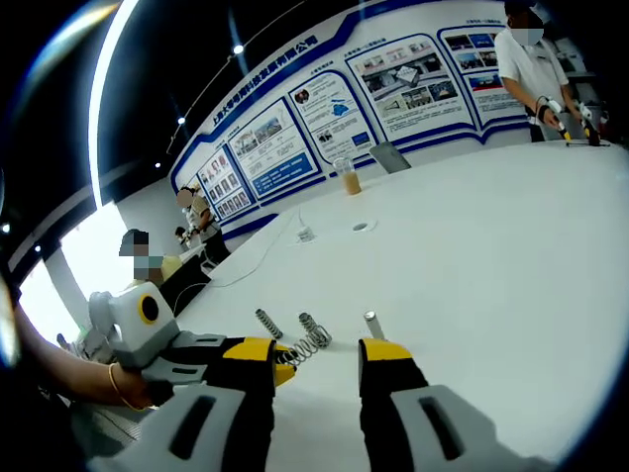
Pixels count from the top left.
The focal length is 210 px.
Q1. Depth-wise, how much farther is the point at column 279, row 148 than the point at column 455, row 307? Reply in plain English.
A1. My estimate is 7.5 feet.

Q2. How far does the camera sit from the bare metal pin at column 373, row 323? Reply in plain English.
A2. Depth: 0.6 feet.

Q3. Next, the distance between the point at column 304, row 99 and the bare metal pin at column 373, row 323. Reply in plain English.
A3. Straight line: 8.0 feet.

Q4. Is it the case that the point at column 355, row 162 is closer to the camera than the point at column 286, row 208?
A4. Yes

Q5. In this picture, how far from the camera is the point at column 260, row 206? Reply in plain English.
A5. 10.3 feet from the camera.

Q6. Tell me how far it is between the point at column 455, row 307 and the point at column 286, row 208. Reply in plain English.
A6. It's about 9.4 feet.

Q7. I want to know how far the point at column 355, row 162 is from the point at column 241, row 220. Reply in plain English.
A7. That's roughly 7.4 feet.

